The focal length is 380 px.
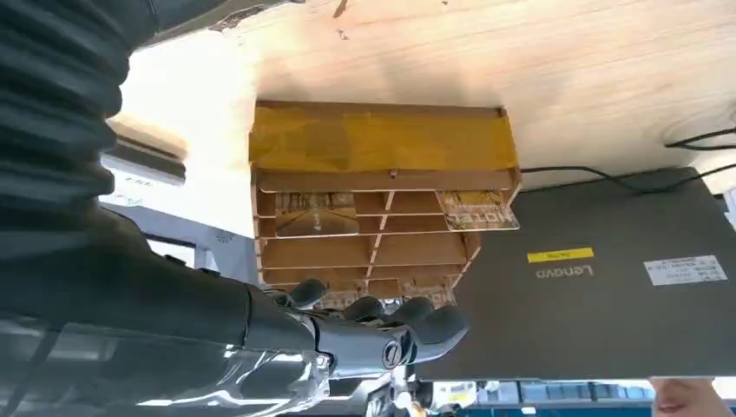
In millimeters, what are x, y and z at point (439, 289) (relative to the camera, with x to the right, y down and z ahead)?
(74, 81, 390)

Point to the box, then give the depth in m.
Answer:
(382, 195), 0.308 m

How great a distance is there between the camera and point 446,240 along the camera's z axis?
1.233 feet

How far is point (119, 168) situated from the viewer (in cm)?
31.4

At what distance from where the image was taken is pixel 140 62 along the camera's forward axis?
248mm

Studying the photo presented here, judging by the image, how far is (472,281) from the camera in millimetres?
493

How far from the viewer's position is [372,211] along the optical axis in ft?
0.994

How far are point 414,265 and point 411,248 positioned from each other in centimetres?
1.7

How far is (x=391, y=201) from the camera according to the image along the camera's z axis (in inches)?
11.54

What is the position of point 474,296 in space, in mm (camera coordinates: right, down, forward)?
(137, 110, 485)

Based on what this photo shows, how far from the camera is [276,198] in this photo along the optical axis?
0.273 metres

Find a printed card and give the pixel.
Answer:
(478, 209)

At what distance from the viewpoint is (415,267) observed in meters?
0.392
